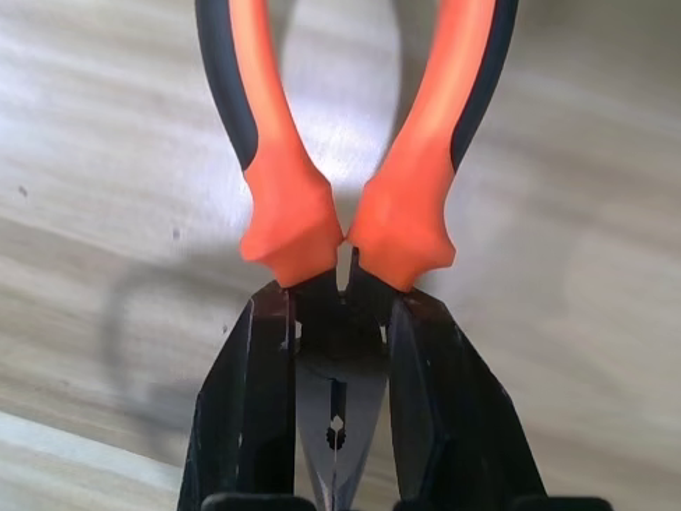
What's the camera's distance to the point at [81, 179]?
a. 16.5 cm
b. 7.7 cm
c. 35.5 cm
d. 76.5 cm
a.
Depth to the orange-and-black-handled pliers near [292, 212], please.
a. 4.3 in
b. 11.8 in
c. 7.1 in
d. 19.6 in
a.
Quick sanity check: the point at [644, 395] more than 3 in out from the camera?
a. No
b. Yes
b.
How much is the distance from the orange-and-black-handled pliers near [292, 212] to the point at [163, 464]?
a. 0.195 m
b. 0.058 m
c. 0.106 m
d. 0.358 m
c.
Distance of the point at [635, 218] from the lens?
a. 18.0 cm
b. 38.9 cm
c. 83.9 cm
a.
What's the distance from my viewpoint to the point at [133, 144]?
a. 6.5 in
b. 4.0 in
a.
